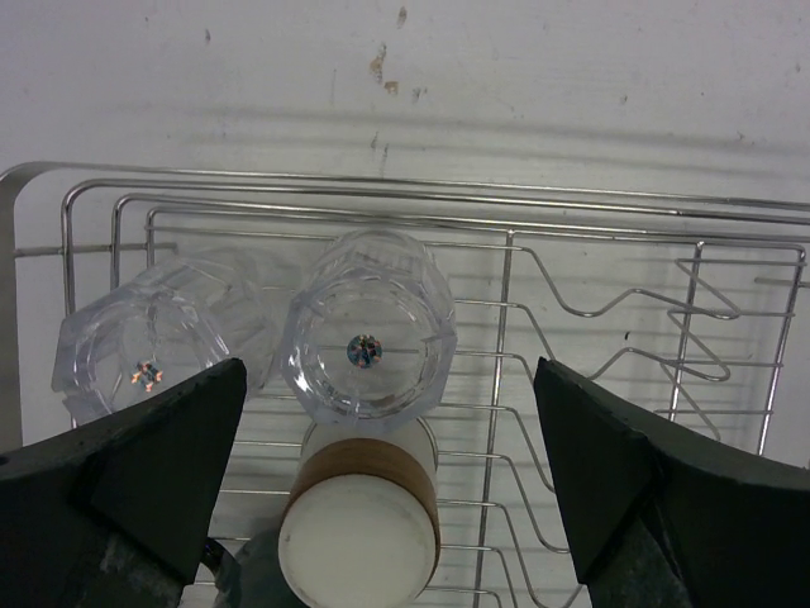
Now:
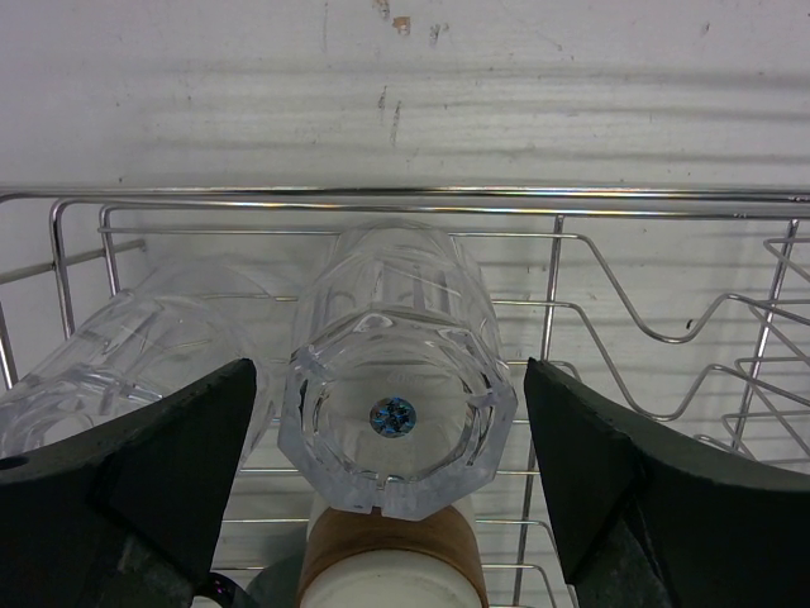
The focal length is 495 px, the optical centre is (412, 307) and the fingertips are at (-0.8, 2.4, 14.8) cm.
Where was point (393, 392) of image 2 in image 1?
[366, 331]
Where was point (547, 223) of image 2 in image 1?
[501, 239]
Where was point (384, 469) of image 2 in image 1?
[357, 395]
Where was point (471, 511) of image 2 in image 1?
[432, 471]
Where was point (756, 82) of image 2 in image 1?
[667, 141]
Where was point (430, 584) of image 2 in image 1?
[390, 502]
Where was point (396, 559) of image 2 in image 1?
[364, 479]
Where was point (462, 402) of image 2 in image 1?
[418, 341]
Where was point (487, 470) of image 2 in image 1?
[436, 395]
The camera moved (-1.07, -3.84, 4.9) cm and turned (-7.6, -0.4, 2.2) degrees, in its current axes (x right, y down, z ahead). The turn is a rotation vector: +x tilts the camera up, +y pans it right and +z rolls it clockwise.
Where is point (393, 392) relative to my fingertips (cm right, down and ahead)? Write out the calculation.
In image 1: (366, 331)
Lens distortion: small
Corrected for the turn = (366, 331) rotated by (7.6, 0.4, -2.2) degrees = (369, 267)
Parallax in y = 267 - 392 = -125 px
Pixels from centre = 267 - 307 = -40 px
Depth = (focal length * move down - pixels from centre * move ahead) / parallax = (495 * (-3.84) - (-40) * 4.9) / (-125) = (-1900.8 - (-196)) / (-125) = -1704.8 / (-125) = 13.6 cm
Right of the camera = (x - centre x) * depth / focal length = (393 - 412) * 13.6 / 495 = -0.5 cm
Down from the camera = (y - centre y) * depth / focal length = (392 - 307) * 13.6 / 495 = 2.3 cm
Offset = (right, down, depth) - fingertips = (-0.5, 2.3, 13.6) - (-0.8, 2.4, 14.8) = (0.3, -0.1, -1.2) cm
Between the fingers? yes
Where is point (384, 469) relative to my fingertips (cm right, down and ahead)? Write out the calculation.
In image 1: (357, 395)
Lens distortion: small
Corrected for the turn = (357, 395) rotated by (7.6, 0.4, -2.2) degrees = (363, 330)
Parallax in y = 330 - 469 = -139 px
Pixels from centre = 330 - 307 = 23 px
Depth = (focal length * move down - pixels from centre * move ahead) / parallax = (495 * (-3.84) - 23 * 4.9) / (-139) = (-1900.8 - 112.7) / (-139) = -2013.5 / (-139) = 14.5 cm
Right of the camera = (x - centre x) * depth / focal length = (384 - 412) * 14.5 / 495 = -0.8 cm
Down from the camera = (y - centre y) * depth / focal length = (469 - 307) * 14.5 / 495 = 4.7 cm
Offset = (right, down, depth) - fingertips = (-0.8, 4.7, 14.5) - (-0.8, 2.4, 14.8) = (0.0, 2.3, -0.3) cm
Between the fingers? maybe
